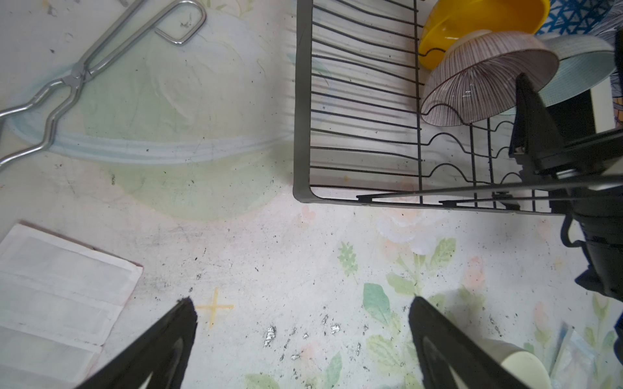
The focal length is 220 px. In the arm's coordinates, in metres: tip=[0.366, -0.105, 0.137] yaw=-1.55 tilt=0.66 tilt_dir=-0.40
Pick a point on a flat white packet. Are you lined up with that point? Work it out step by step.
Flat white packet: at (57, 295)
Going straight down, the gripper lands at: (263, 260)
Offset right in the picture ≈ -0.151 m
Offset up in the picture ≈ -0.015 m
Picture right, in the arm's axes = (cos(yaw), sin(yaw)) = (cos(-1.55), sin(-1.55)) = (0.021, -1.000)
Picture up, in the arm's axes = (-sin(yaw), cos(yaw)) = (1.000, 0.021)
Move = offset right × picture right + offset up × picture up = -0.151 × (0.021, -1.000) + (-0.015) × (1.000, 0.021) = (-0.018, 0.151) m
Goal = tip + move = (0.366, -0.105) + (-0.018, 0.151) = (0.348, 0.046) m
Length of the move = √((-0.018)² + 0.151²) = 0.152 m
Lined up (within 0.02 m)? 0.152 ≥ 0.02, so no
